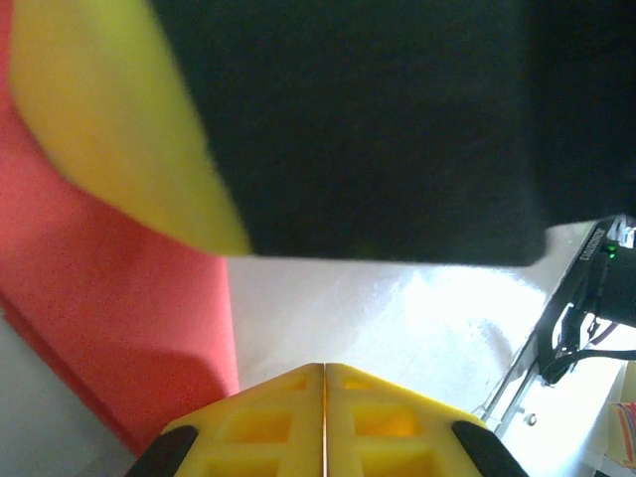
**What is the distance between the camera and the paper @ (x=119, y=297)?**
Roughly 0.071 metres.

**What's the depth of point (x=517, y=377) in this frame?**
Roughly 0.254 metres.

**For this image, determine the depth of point (x=31, y=450).**
Roughly 0.069 metres.

**closer one? point (x=152, y=278) / point (x=600, y=229)**
Point (x=152, y=278).

**Can you measure point (x=56, y=449) to the paper @ (x=119, y=297)?**
Roughly 0.031 metres.

**Say whether point (x=56, y=449) is located less than 0.029 metres from the camera that shot this. Return a boolean.**
False

**Looking at this photo, what's the depth of point (x=93, y=326)?**
Roughly 0.069 metres.

